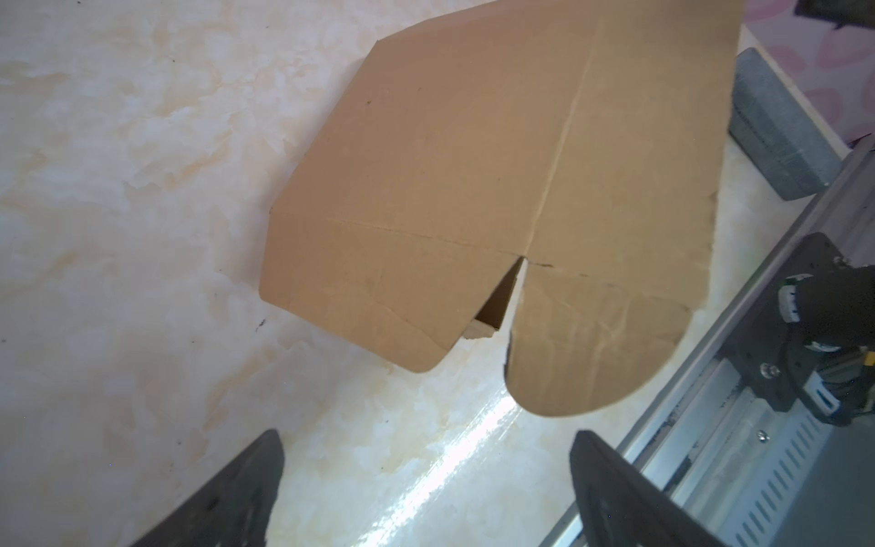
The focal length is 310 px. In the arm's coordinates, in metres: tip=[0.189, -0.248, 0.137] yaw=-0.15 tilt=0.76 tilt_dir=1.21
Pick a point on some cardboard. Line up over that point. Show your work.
Cardboard: at (524, 130)
Where the gripper would land: (386, 402)
Offset right in the picture ~ 0.042 m
Offset up in the picture ~ 0.110 m
Picture right, in the arm's axes = (cos(yaw), sin(yaw)) = (cos(-0.15), sin(-0.15)) = (0.989, -0.149)
Picture up, in the arm's axes = (-sin(yaw), cos(yaw)) = (0.149, 0.989)
Move = offset right * picture right + offset up * picture up = 0.042 * (0.989, -0.149) + 0.110 * (0.149, 0.989) = (0.058, 0.103) m
Target = tip + move = (0.189, -0.248) + (0.058, 0.103) = (0.247, -0.145) m
Distance to move = sqrt(0.058**2 + 0.103**2) = 0.118 m
Already lined up (within 0.02 m)? 0.118 >= 0.02, so no
